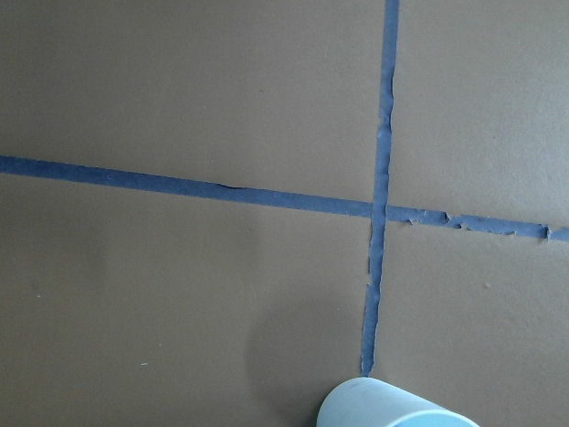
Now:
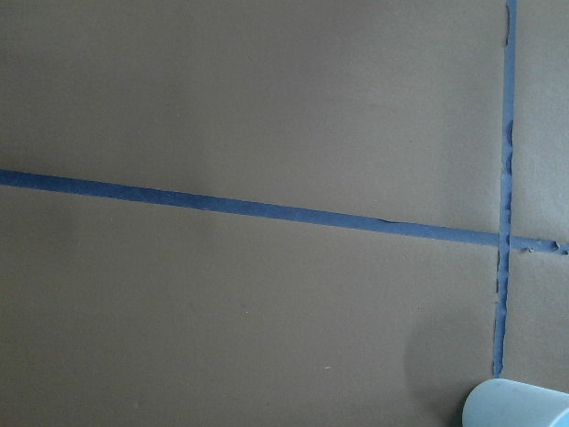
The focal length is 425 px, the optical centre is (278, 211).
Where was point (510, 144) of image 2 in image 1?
[389, 96]
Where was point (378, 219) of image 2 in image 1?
[216, 185]
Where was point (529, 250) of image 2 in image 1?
[411, 222]
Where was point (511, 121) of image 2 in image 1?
[392, 67]
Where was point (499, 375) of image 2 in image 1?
[368, 373]
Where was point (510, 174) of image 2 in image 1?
[389, 131]
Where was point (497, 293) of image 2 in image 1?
[368, 273]
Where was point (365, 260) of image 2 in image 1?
[198, 233]
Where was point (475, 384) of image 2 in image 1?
[336, 384]
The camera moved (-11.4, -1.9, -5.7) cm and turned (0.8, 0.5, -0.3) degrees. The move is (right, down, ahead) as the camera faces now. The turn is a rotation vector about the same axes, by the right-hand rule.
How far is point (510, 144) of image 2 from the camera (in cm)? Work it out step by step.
Same point in image 1: (389, 96)
Lens distortion: small
With the camera's turn undone = (389, 96) rotated by (-0.8, -0.5, 0.3) degrees = (385, 103)
Shift in x = 385 - 510 = -125 px
Pixels from centre = 385 - 278 = 107 px
Depth = (focal length * move right - pixels from centre * move ahead) / shift = (425 * (-11.4) - 107 * (-5.7)) / (-125) = (-4845 - (-609.9)) / (-125) = -4235.1 / (-125) = 33.9 cm
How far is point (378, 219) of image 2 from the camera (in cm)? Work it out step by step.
Same point in image 1: (216, 185)
Lens distortion: small
With the camera's turn undone = (216, 185) rotated by (-0.8, -0.5, 0.3) degrees = (212, 191)
Shift in x = 212 - 378 = -166 px
Pixels from centre = 212 - 278 = -66 px
Depth = (focal length * move right - pixels from centre * move ahead) / shift = (425 * (-11.4) - (-66) * (-5.7)) / (-166) = (-4845 - 376.2) / (-166) = -5221.2 / (-166) = 31.5 cm
